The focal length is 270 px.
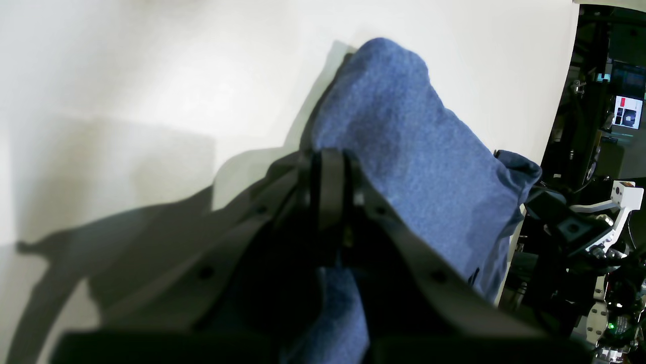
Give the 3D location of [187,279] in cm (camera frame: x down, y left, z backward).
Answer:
(2.1, 3.2, -6.2)

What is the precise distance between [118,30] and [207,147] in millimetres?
44

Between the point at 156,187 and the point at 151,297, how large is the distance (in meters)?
0.053

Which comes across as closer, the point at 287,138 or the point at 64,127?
the point at 64,127

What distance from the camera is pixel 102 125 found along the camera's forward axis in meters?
0.084

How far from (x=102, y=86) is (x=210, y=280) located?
0.228ft

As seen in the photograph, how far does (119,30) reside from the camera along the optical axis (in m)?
0.082

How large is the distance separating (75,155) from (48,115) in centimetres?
1.3

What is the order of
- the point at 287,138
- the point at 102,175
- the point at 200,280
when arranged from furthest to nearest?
the point at 287,138 → the point at 102,175 → the point at 200,280

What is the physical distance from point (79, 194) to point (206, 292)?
61 millimetres

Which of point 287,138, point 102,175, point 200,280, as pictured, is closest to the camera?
point 200,280

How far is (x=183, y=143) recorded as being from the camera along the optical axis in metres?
0.101

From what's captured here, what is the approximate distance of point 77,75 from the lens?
0.078 meters

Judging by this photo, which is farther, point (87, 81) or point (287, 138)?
point (287, 138)

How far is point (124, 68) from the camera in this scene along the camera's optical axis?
0.085m

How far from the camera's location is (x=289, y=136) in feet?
0.423

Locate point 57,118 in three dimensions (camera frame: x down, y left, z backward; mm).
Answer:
(-19, 77, -77)

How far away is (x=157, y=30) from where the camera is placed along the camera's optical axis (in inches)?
3.48

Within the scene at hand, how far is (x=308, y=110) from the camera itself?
0.422 ft

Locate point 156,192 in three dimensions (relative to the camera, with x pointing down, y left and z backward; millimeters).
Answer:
(3, 62, -99)

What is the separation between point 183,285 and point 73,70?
7.1 centimetres

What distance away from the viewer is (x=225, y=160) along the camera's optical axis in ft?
0.369

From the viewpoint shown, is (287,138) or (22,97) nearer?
(22,97)
